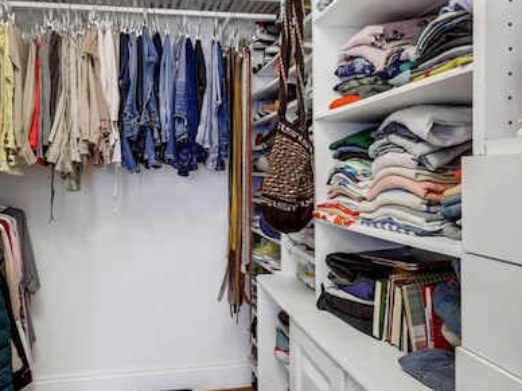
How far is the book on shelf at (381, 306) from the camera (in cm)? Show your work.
Edges: (382, 279), (379, 339)
True span ≈ 15.9 cm
Apparent span = √((382 - 379)² + (339 - 279)²) = 60 px
Focal length ≈ 390 px
Distance = focal length · true span / apparent span = 390 · 15.9 / 60 = 103.3 cm
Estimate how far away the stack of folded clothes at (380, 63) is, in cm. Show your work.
Edges: (330, 108), (431, 17)
True span ≈ 37.5 cm
Apparent span = √((431 - 330)² + (108 - 17)²) = 136 px
Distance = focal length · true span / apparent span = 390 · 37.5 / 136 = 107.5 cm
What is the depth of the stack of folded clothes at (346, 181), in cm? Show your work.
Edges: (366, 127), (344, 226)
True span ≈ 29.9 cm
Apparent span = √((366 - 344)² + (226 - 127)²) = 101 px
Distance = focal length · true span / apparent span = 390 · 29.9 / 101 = 115.5 cm
